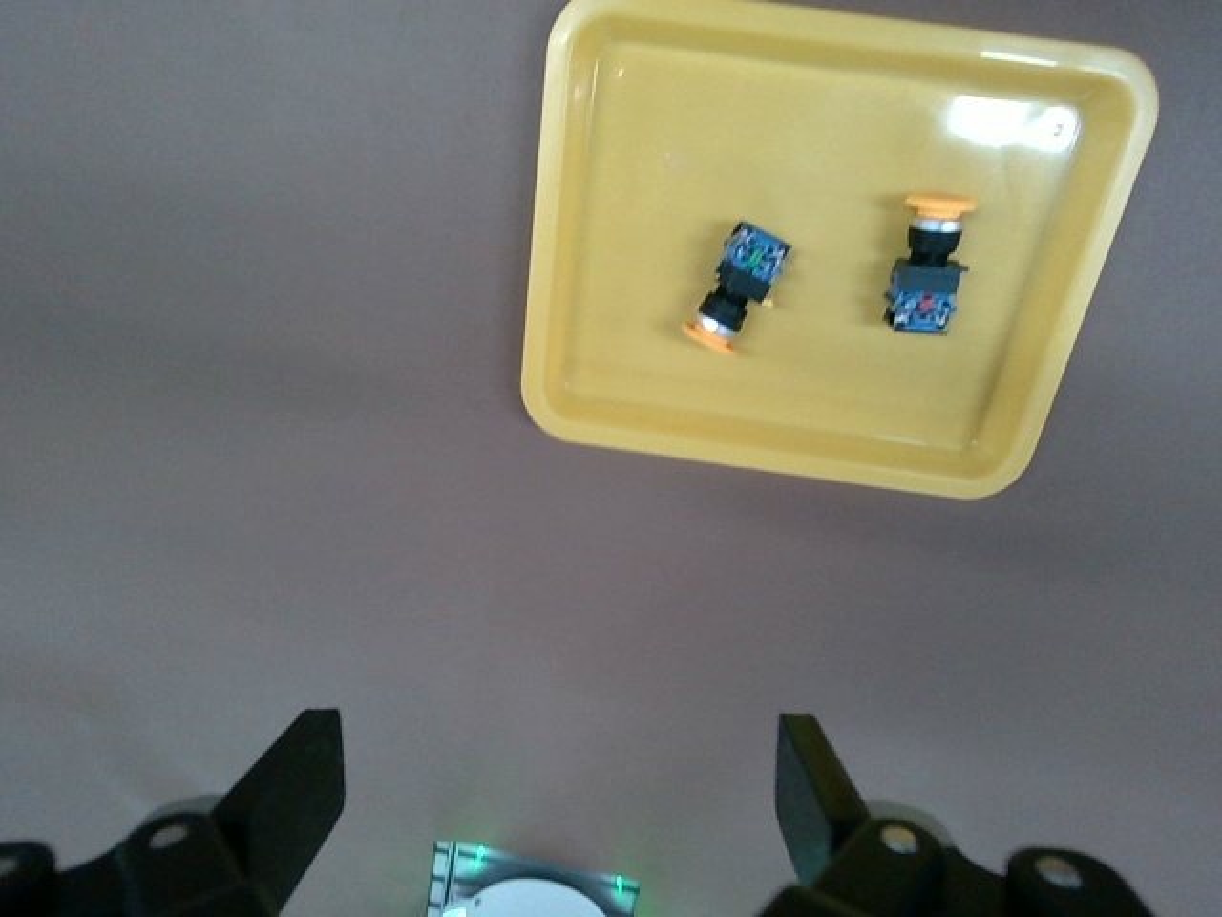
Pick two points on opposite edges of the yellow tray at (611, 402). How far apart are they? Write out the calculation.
True span ~ 33.8 cm
Opposite edges: (533, 207), (1097, 282)
Apparent span = sqrt((1097 - 533)**2 + (282 - 207)**2) = 569 px
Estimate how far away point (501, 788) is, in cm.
65.5
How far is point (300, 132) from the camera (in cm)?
45.9
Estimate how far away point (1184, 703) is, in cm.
56.5
